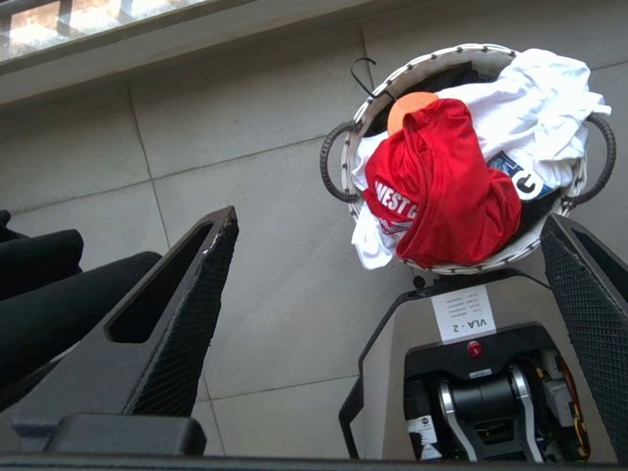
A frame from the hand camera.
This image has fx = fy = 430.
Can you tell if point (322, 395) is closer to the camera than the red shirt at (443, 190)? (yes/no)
No
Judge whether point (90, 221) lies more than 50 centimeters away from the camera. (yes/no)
Yes
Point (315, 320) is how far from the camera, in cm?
I'd say 111.4 centimeters.
